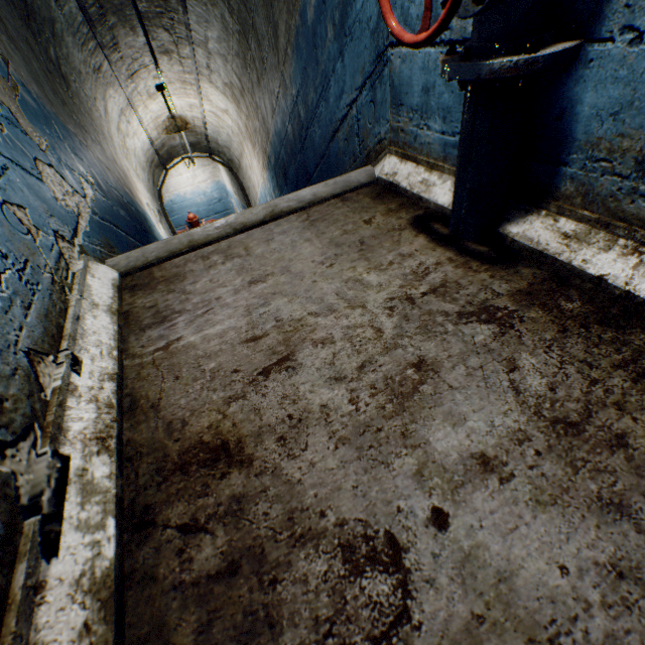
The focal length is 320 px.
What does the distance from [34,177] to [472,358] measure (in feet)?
6.18

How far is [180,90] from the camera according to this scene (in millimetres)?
4211

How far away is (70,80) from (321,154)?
7.68 feet

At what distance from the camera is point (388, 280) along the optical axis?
1.26 meters

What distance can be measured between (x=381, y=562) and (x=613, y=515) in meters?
0.46

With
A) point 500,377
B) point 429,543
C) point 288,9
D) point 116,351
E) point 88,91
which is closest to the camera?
point 429,543

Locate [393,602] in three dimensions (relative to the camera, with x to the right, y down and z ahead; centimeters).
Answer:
(13, 51, 59)

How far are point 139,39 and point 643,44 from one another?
4.26 meters

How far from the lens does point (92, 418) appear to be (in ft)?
2.95

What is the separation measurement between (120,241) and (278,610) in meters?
2.44

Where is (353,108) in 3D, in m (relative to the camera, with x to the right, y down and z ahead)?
(0.19, -1.34, 2.02)

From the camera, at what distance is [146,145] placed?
4.85 meters

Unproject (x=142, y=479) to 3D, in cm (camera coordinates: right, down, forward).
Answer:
(-47, 41, 84)

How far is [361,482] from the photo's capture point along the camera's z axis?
0.75m

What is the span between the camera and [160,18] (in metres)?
3.15

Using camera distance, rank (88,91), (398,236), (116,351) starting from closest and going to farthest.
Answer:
(116,351) → (398,236) → (88,91)

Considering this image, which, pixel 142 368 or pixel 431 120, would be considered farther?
pixel 431 120

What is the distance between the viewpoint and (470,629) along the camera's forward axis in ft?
1.80

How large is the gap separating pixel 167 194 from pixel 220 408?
32.4 ft

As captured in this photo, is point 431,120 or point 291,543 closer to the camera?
point 291,543

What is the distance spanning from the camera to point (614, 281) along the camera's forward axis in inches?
39.4

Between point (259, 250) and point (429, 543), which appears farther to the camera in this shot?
point (259, 250)

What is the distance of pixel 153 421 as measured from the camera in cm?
96
